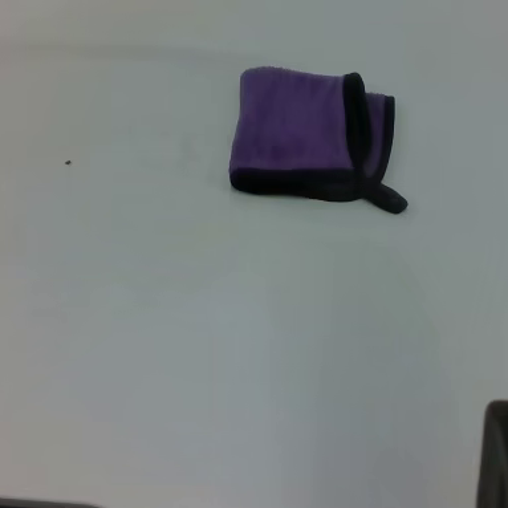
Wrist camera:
In reality, the rag is 11.6 centimeters wide.
